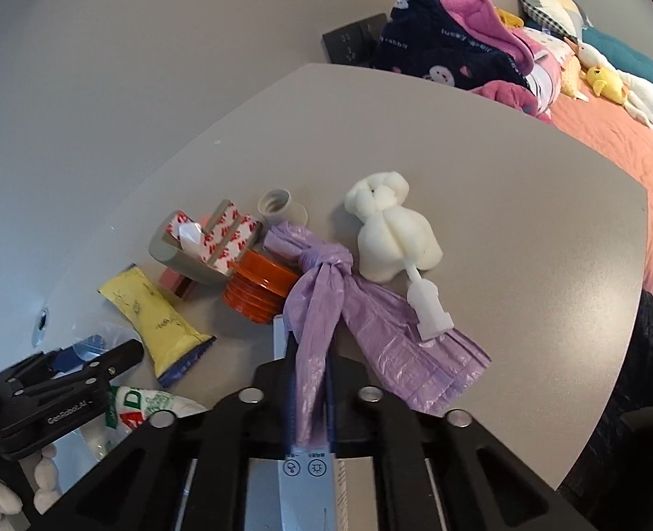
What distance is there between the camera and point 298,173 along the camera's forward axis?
239 mm

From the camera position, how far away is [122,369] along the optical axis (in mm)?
152

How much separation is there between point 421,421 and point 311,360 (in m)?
0.047

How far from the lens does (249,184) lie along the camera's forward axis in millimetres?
250

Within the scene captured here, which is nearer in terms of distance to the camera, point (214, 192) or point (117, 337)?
point (117, 337)

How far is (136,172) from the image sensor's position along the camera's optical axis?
311 millimetres

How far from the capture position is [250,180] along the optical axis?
9.96 inches

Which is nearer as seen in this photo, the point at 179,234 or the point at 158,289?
the point at 179,234

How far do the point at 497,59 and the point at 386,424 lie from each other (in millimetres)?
473

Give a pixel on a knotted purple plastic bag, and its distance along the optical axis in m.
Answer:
(334, 294), 0.134 m

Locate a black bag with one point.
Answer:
(649,374)

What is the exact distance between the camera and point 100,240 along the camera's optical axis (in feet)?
0.958

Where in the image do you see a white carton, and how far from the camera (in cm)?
(311, 492), 9.5 cm

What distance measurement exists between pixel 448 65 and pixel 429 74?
0.120 feet

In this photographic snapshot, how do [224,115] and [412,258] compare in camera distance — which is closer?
[412,258]

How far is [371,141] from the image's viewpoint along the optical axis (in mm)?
237

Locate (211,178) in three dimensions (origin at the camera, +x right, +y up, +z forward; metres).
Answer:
(-0.119, 0.091, 0.274)

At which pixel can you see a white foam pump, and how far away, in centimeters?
(391, 233), 15.3 centimeters

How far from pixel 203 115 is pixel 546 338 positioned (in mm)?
439

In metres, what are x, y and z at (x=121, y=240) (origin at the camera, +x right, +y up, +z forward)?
(-0.237, 0.030, 0.272)

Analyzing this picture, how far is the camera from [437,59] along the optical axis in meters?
0.338
